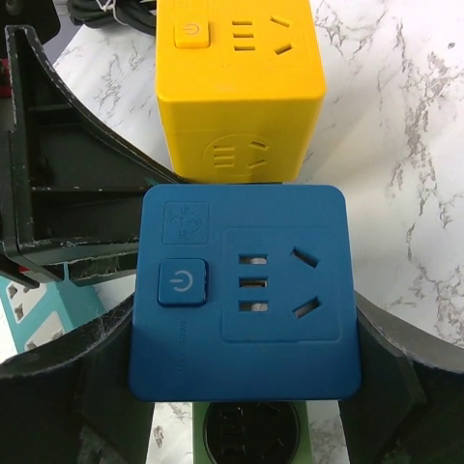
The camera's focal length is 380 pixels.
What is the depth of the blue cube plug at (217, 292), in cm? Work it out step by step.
Real size ~ 5.9 cm
Endpoints: (135, 292), (353, 292)
Size in the image = 353 - 135 = 218 px
Distance = focal length * real size / size in the image = 380 * 5.9 / 218 = 10.3 cm
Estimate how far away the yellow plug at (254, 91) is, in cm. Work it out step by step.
Real size ~ 5.7 cm
Endpoints: (157, 91), (324, 91)
Size in the image = 324 - 157 = 167 px
Distance = focal length * real size / size in the image = 380 * 5.7 / 167 = 13.0 cm
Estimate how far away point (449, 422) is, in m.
0.057
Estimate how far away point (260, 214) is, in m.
0.109
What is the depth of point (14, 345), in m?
0.289
